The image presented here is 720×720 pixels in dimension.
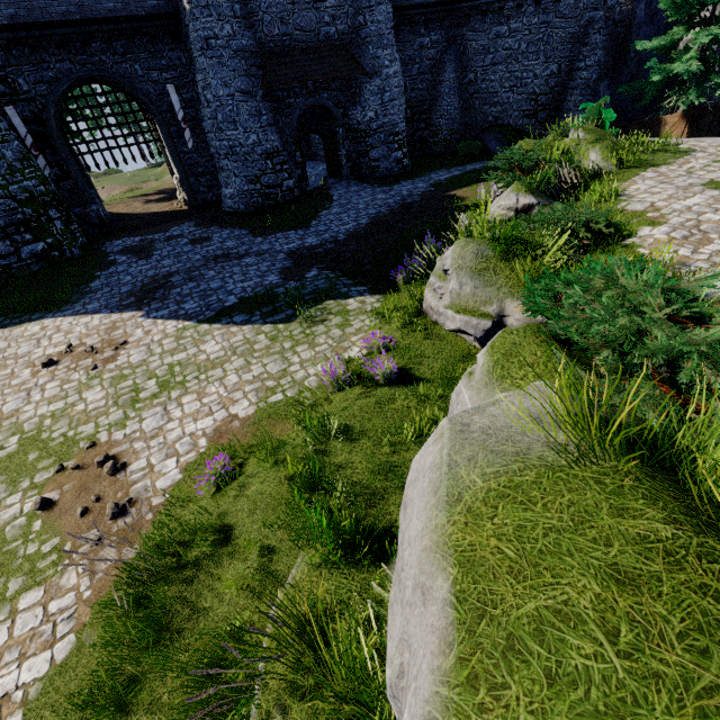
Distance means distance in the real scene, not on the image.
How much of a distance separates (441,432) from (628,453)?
130 centimetres

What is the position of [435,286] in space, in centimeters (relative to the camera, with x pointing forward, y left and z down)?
(750, -158, -154)

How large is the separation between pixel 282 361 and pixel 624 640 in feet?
25.5

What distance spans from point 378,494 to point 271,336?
5.60 meters

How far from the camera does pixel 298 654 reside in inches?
146

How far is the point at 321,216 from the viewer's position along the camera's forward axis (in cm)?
1772

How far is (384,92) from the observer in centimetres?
2067

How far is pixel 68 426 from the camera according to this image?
7688mm

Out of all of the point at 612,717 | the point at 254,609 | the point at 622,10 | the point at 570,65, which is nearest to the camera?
the point at 612,717

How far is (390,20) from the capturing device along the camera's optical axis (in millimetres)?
19562

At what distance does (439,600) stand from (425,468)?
1202mm

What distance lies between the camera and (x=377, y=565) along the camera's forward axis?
174 inches

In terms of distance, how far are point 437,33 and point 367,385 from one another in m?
26.7

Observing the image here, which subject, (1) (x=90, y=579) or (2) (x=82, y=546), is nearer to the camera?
(1) (x=90, y=579)

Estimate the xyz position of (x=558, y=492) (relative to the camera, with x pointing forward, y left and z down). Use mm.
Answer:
(2135, -1177, 784)

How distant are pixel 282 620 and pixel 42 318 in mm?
13360

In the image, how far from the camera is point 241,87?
17062 mm

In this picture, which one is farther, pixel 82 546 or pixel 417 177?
pixel 417 177

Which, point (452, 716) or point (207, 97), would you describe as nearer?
point (452, 716)

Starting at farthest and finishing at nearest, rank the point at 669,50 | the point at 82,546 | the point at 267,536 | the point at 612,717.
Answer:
the point at 669,50
the point at 82,546
the point at 267,536
the point at 612,717

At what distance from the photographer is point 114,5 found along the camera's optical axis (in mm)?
16125

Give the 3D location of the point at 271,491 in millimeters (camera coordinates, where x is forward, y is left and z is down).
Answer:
(5465, 1341, 1990)

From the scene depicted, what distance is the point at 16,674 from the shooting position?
14.5 ft
